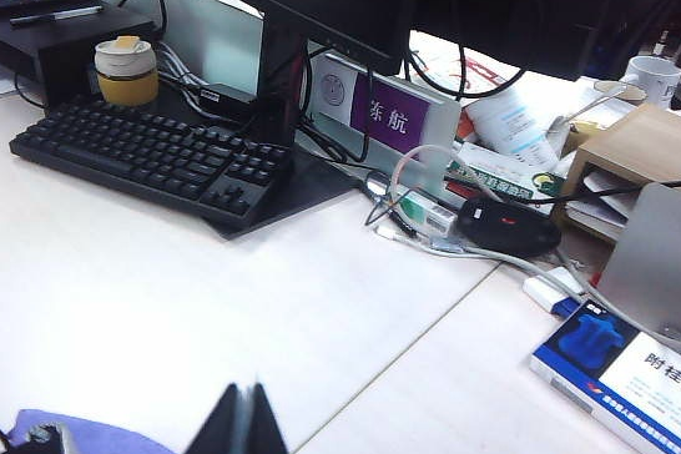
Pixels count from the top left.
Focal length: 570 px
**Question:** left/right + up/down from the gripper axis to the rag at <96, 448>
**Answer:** 13.5 cm to the left / 29.3 cm down

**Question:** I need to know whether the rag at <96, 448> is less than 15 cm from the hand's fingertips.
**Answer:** No

